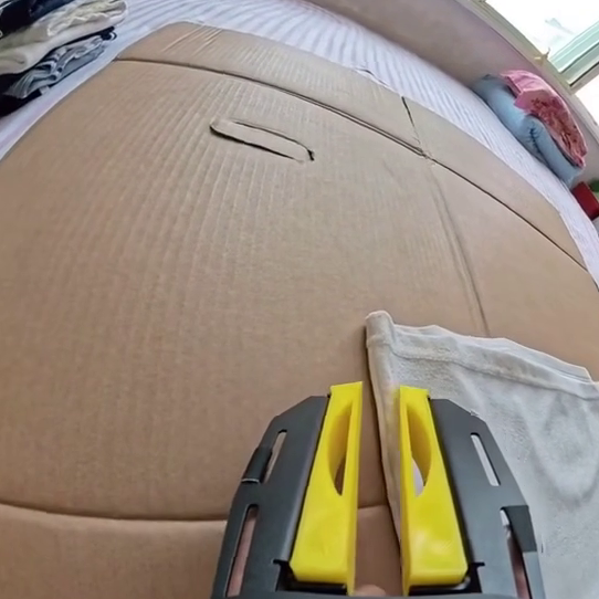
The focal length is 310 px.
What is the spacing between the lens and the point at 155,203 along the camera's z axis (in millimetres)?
326

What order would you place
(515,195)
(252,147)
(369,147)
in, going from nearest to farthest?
(252,147) → (369,147) → (515,195)

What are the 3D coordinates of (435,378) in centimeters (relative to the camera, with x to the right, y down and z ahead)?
(14.6, 8.1, 30.4)

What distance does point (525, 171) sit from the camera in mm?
1235

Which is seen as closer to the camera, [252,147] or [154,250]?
[154,250]

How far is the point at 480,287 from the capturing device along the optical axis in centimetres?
46.9

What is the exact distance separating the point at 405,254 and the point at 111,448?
409 millimetres

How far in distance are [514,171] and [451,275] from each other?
97.4 cm

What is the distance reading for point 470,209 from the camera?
61.9 cm

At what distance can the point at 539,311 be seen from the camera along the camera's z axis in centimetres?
53.2

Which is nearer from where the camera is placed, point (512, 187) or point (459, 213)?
point (459, 213)

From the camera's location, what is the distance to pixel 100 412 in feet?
0.667

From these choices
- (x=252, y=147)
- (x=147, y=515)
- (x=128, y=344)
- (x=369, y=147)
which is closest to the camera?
(x=147, y=515)

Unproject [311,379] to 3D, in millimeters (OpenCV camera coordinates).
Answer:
(10, 71, 276)

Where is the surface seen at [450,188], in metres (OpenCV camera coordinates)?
(0.314, -0.264, 0.632)

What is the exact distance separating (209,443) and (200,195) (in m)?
0.267

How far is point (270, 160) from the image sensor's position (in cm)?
43.4

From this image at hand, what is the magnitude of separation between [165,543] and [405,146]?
0.780m

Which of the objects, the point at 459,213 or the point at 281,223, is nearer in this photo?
the point at 281,223

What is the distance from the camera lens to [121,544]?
0.156 m

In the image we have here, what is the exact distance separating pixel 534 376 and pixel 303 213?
0.411 m

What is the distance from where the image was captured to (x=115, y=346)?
23.5cm

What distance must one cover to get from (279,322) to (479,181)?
0.754m
